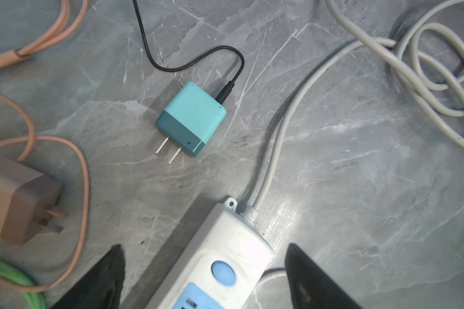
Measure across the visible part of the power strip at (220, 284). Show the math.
Physical span ~ 5.6 cm
Edges: (179, 257), (245, 301)
Span in the image = sqrt((245 - 179)**2 + (301 - 257)**2) = 79 px
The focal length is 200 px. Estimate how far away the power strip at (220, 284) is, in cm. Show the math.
Depth = focal length * physical span / span in the image = 200 * 5.6 / 79 = 14.2 cm
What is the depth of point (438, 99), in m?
0.213
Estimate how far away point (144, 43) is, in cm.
17.9
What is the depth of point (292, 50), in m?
0.199
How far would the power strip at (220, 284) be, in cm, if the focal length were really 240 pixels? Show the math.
Depth = focal length * physical span / span in the image = 240 * 5.6 / 79 = 17.0 cm
